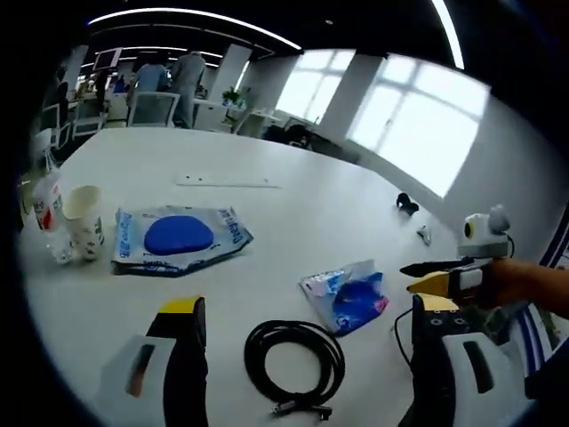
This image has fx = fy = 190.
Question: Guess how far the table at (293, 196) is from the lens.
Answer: ~53.0 cm.

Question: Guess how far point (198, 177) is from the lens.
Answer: ~41.0 cm.

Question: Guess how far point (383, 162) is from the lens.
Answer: ~238.7 cm.

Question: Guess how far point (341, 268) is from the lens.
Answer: ~35.1 cm.

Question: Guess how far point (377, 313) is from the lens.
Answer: ~26.5 cm.

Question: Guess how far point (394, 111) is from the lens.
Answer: ~216.6 cm.

